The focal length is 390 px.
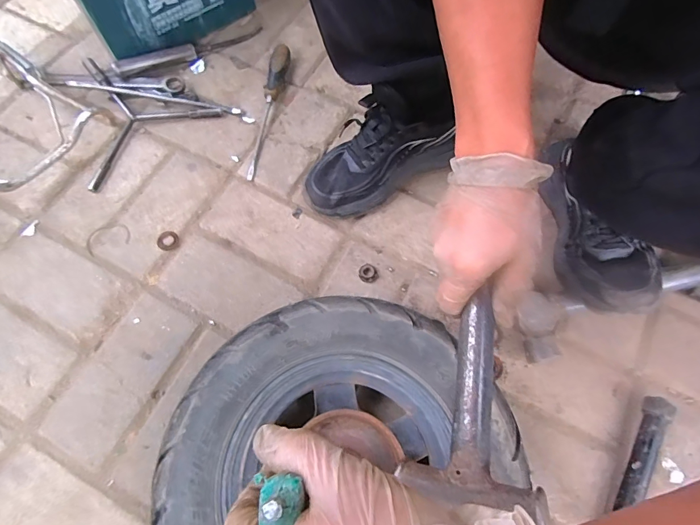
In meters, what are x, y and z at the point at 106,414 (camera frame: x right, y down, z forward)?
(-0.280, 0.175, 0.443)

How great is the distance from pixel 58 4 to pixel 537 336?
97.2cm

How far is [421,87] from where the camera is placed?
43.6cm

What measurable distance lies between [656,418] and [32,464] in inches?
27.14

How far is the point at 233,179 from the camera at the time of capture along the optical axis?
0.57 meters

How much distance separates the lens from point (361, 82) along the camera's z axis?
1.493 ft

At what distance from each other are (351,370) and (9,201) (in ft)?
1.77

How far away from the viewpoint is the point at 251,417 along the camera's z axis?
0.37 meters

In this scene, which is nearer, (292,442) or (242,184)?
(292,442)

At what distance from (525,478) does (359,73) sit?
0.45 m

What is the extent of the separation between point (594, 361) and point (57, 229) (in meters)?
0.73

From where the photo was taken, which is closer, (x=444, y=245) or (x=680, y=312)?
(x=444, y=245)

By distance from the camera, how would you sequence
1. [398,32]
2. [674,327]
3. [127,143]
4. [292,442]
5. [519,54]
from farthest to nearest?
[127,143], [674,327], [398,32], [519,54], [292,442]

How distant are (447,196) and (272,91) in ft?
1.40

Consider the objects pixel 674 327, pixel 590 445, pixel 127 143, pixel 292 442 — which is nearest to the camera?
pixel 292 442

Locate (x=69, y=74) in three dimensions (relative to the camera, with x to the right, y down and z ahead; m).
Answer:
(-0.456, -0.306, 0.627)

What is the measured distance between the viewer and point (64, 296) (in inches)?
19.43

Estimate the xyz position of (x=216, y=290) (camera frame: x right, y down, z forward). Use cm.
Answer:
(-17.5, 3.6, 50.4)

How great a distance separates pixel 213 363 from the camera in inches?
15.16

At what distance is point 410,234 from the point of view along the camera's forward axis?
21.07 inches

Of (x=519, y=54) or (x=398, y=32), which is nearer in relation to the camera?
(x=519, y=54)

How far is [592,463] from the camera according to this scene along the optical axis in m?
0.43

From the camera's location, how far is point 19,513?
0.40 meters
